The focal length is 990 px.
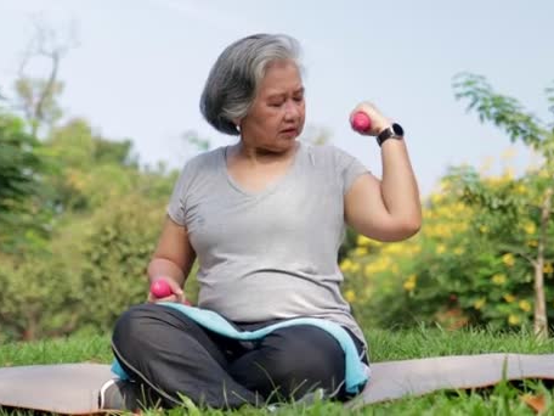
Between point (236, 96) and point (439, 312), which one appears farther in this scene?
point (439, 312)

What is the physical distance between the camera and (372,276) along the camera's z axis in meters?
9.77

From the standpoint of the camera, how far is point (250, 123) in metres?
3.07

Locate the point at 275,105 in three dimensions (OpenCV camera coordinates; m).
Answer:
(-0.01, -0.31, 3.00)

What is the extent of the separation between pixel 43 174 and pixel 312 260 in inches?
297

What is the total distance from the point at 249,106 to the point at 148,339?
2.53 ft

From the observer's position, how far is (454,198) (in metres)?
8.95

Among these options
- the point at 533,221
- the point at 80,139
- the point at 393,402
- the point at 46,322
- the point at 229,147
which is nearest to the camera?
the point at 393,402

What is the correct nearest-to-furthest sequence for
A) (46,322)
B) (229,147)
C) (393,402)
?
(393,402), (229,147), (46,322)

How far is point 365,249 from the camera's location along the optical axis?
10.3m

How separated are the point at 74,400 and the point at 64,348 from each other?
1568 mm

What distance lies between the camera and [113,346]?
2897mm

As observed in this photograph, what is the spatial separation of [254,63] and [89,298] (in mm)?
9559

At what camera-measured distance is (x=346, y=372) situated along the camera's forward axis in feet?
9.43

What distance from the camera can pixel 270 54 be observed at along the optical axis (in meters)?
3.01

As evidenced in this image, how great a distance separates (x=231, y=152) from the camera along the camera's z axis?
3272mm

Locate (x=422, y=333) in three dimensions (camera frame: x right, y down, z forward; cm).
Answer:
(63, 54, 430)

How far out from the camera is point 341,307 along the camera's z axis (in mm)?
3035

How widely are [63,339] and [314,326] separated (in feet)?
9.10

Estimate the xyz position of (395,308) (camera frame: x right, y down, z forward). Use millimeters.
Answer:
(1070, 906, 8982)

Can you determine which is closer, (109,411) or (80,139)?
(109,411)

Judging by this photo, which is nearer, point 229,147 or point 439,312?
point 229,147

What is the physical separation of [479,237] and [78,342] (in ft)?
14.6
